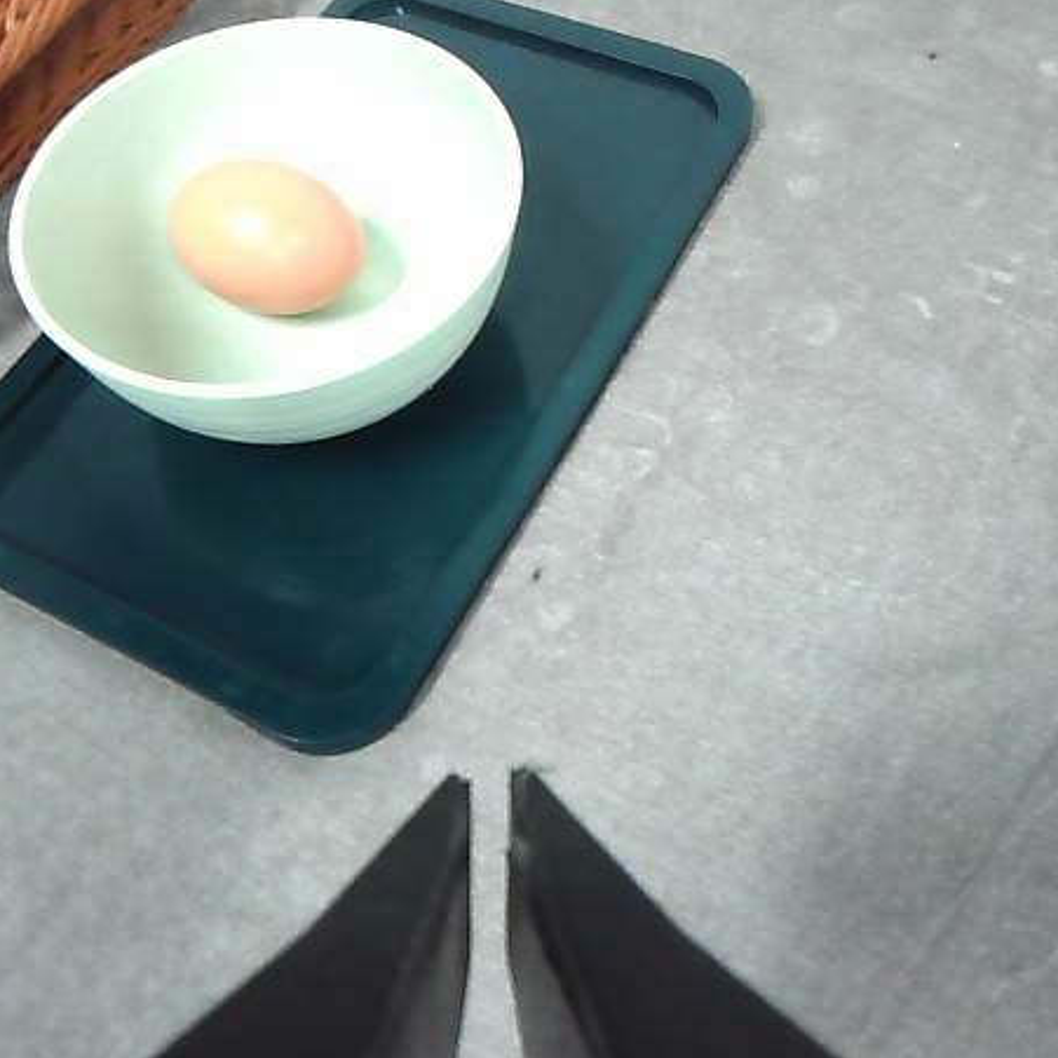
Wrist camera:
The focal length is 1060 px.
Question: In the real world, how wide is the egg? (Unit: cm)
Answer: 5.3

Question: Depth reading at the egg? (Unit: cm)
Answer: 28.9

